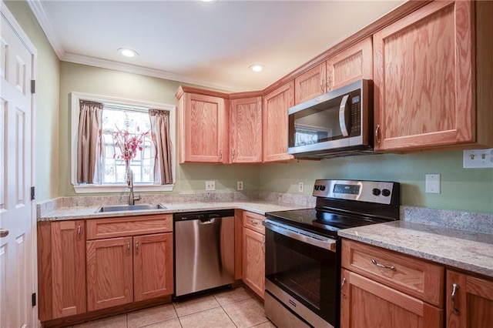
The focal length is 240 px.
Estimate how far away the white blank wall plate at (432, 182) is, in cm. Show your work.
Endpoints: (432, 173), (432, 193)
True size ≈ 12.8 cm
Apparent size = 193 − 173 = 20 px
Depth = focal length × true size / apparent size = 240 × 12.8 / 20 = 153.6 cm
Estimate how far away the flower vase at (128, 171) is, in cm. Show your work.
Endpoints: (128, 159), (128, 186)
True size ≈ 29.3 cm
Apparent size = 186 − 159 = 27 px
Depth = focal length × true size / apparent size = 240 × 29.3 / 27 = 260.4 cm
